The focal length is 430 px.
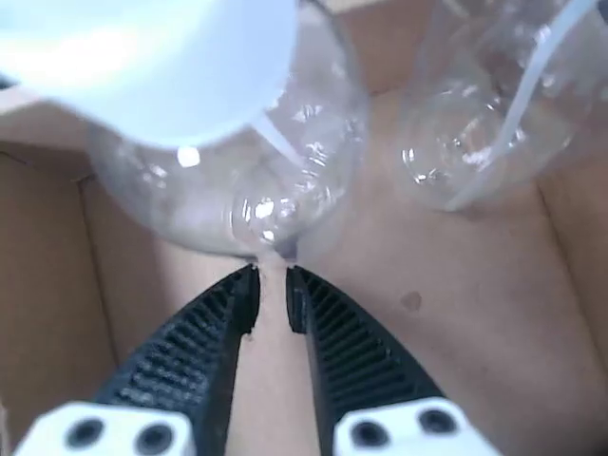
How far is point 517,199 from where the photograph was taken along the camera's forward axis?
0.153 m

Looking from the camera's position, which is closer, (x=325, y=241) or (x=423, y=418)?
(x=423, y=418)

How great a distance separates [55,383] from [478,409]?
0.434ft

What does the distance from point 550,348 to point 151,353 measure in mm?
127

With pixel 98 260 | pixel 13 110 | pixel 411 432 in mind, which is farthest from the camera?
pixel 98 260

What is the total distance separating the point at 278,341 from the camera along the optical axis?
15.5 cm

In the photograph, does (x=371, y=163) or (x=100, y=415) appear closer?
(x=100, y=415)

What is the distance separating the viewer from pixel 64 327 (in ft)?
0.444

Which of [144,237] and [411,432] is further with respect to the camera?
[144,237]

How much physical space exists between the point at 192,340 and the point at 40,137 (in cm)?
8.6

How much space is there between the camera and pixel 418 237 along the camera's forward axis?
153 millimetres

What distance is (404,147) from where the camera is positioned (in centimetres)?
15.8

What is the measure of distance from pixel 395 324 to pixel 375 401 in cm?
6.8

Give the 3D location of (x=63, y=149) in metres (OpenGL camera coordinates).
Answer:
(-0.084, 0.027, -0.145)

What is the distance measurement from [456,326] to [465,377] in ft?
0.057

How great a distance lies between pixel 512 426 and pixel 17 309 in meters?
0.156

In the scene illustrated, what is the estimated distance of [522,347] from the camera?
146 mm

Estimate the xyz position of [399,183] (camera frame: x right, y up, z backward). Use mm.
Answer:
(32, 16, -156)

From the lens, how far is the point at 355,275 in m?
0.154

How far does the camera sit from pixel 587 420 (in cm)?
14.2

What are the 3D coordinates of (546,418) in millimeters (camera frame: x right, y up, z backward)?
(78, -63, -143)

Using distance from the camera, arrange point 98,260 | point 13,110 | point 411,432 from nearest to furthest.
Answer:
point 411,432
point 13,110
point 98,260

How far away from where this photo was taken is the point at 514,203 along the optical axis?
0.500 feet
